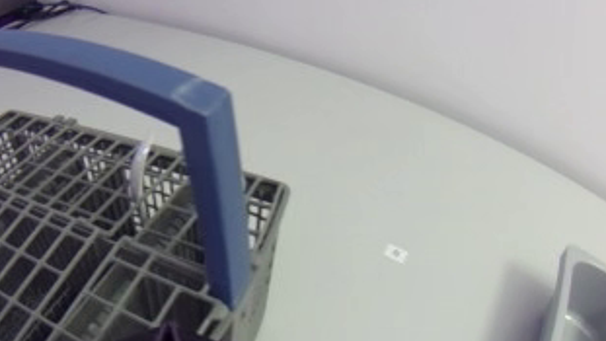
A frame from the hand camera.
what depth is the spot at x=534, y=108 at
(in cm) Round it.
Its depth is about 51 cm.
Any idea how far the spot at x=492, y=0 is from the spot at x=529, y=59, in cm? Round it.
It comes to 8 cm.
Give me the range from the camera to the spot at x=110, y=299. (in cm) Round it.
16 cm or so.
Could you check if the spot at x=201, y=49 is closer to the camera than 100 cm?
yes
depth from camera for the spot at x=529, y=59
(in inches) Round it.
About 19 in from the camera.
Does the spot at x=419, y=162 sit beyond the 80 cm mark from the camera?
no
